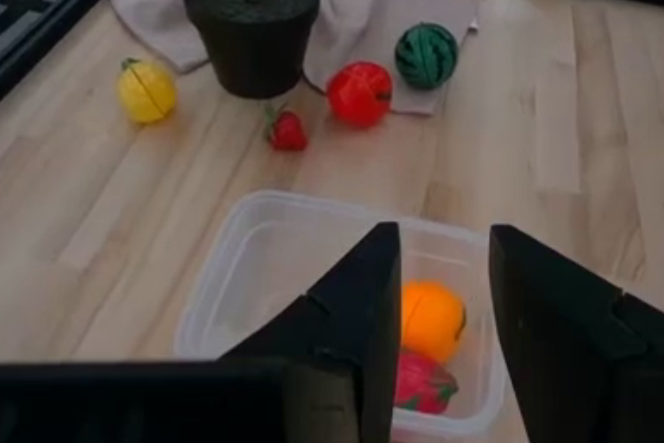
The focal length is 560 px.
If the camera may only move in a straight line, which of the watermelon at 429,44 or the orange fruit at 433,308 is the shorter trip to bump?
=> the orange fruit
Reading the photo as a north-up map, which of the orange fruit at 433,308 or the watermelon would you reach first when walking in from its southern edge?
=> the orange fruit
